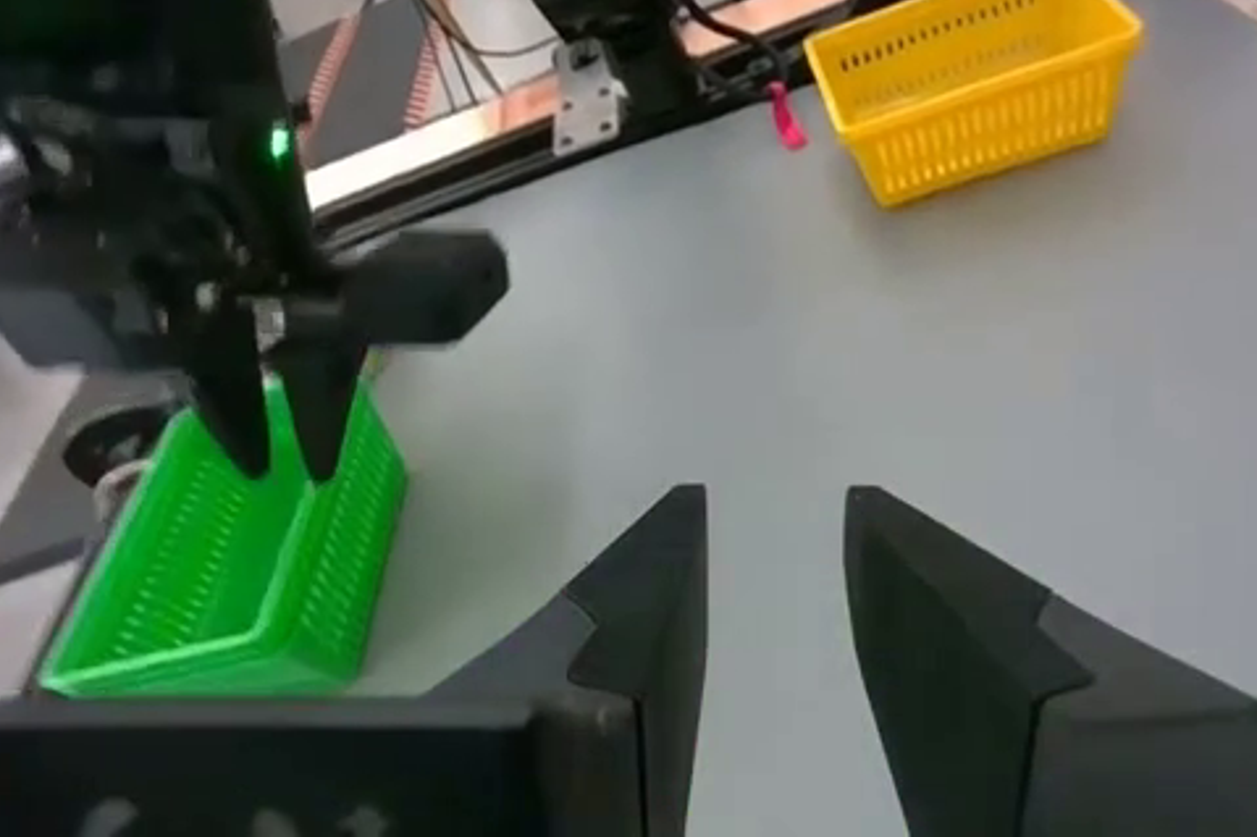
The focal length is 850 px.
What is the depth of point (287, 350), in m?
0.306
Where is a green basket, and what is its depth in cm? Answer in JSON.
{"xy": [229, 596], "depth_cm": 43.7}
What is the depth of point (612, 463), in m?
0.428
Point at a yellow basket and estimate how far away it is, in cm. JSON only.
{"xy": [1035, 38], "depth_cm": 51.9}
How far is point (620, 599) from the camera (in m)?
0.073
